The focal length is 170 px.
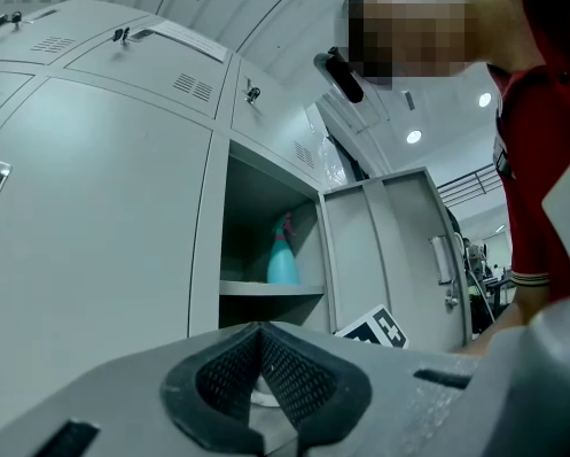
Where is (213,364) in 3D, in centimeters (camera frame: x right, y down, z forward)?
(-2.7, 5.5, 5.4)

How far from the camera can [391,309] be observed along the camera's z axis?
0.282 meters

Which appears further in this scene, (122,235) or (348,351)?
(122,235)

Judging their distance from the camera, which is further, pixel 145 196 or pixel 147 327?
pixel 145 196

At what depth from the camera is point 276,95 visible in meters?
0.479

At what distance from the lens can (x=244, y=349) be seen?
78 mm

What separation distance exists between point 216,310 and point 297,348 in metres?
0.112

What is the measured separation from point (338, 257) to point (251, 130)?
31.1 centimetres

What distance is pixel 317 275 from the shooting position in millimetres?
411

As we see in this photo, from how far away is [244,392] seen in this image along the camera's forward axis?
69 mm

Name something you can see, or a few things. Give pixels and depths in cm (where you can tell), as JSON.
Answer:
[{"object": "closed door", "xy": [83, 257]}, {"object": "open door", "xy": [391, 257], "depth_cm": 31.3}]

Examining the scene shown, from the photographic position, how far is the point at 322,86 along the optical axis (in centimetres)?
125.4

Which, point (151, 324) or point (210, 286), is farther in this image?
point (210, 286)

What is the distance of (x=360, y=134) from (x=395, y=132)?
1163mm

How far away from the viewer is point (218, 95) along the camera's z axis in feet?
0.895

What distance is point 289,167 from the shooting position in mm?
356

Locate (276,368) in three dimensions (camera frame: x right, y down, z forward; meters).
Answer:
(-0.002, 0.074, 0.076)

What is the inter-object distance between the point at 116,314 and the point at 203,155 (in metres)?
0.203
